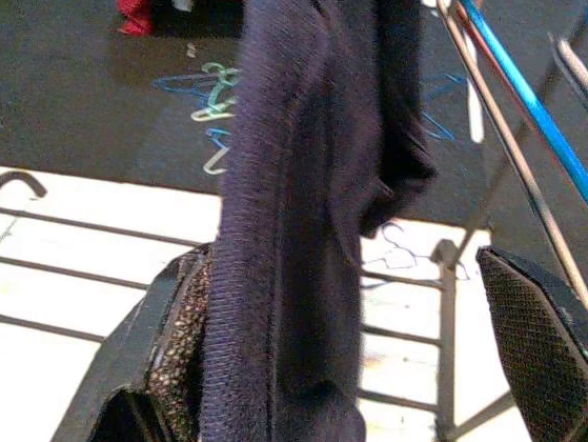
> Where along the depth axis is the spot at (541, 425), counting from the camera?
8.0 cm
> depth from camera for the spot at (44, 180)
106.5 cm
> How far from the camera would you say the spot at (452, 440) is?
70.2 cm
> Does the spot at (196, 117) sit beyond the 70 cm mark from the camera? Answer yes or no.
yes
